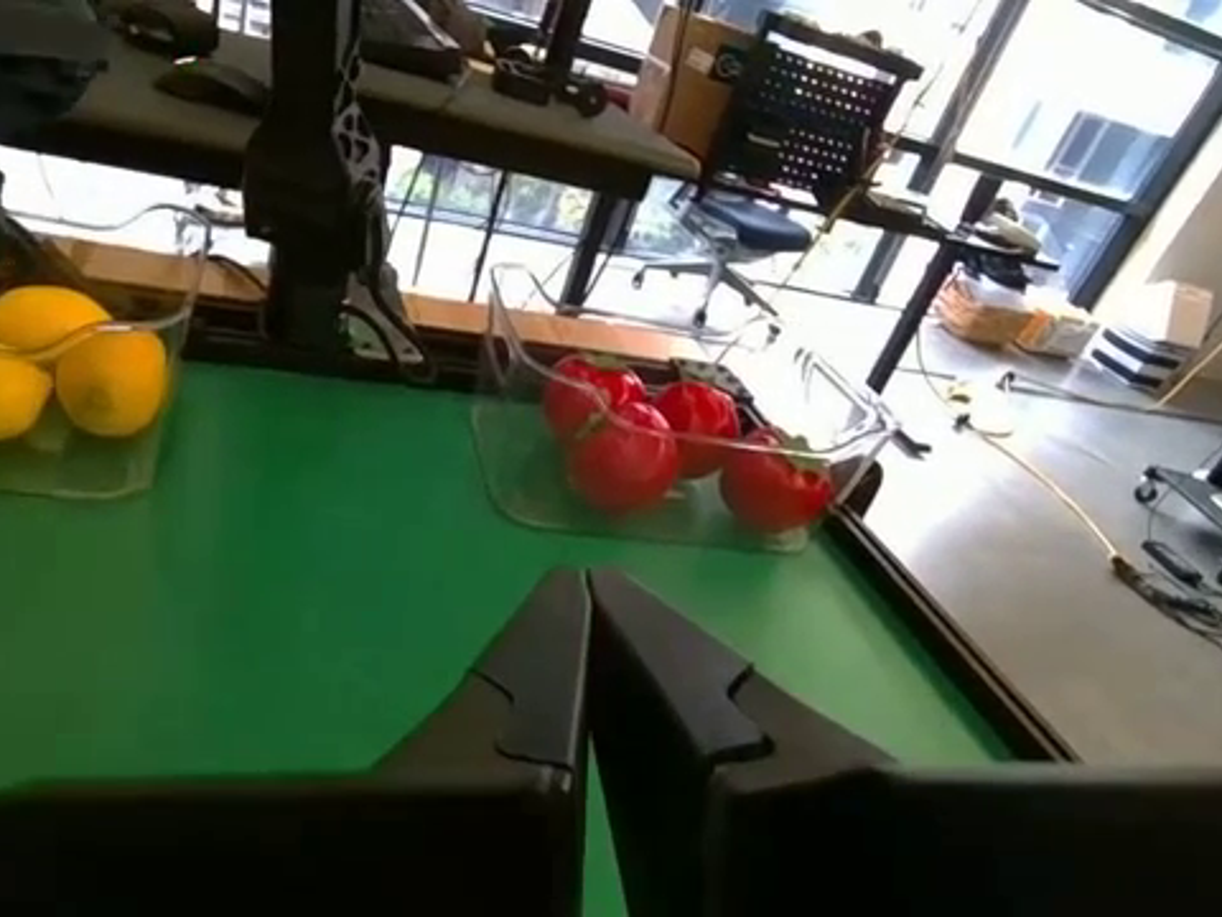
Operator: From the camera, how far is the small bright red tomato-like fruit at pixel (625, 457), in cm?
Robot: Around 49.7 cm.
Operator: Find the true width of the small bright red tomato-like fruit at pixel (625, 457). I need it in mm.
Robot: About 67 mm.
